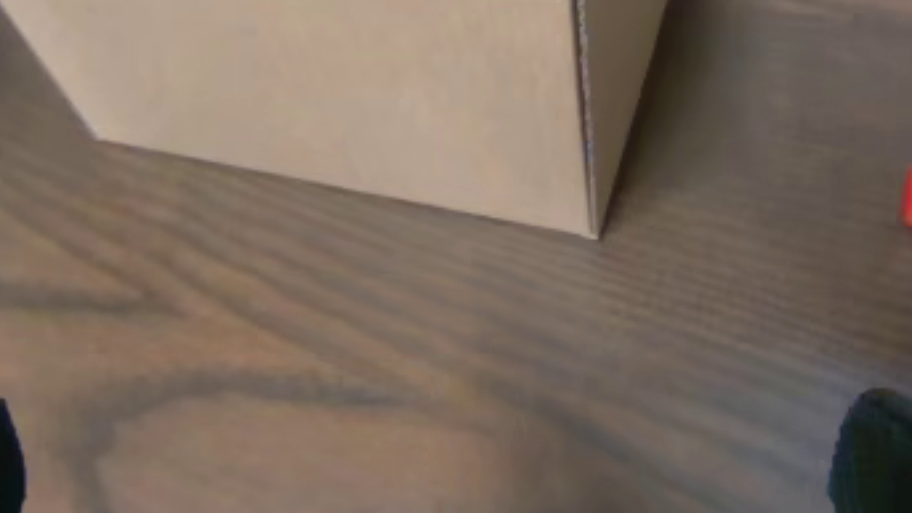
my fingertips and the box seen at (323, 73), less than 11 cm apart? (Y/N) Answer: N
